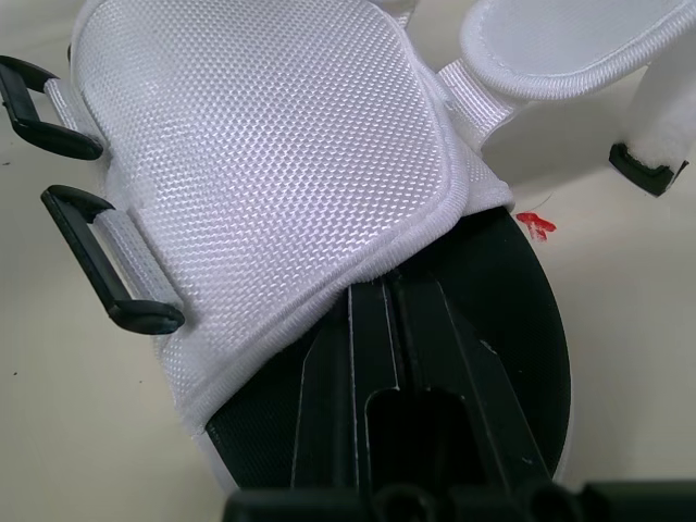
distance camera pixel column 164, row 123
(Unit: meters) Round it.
0.10 meters
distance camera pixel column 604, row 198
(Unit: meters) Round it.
0.15 meters
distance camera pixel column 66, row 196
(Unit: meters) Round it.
0.09 meters
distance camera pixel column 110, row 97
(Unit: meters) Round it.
0.10 meters
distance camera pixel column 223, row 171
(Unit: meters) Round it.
0.09 meters
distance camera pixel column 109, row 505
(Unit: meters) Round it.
0.09 meters
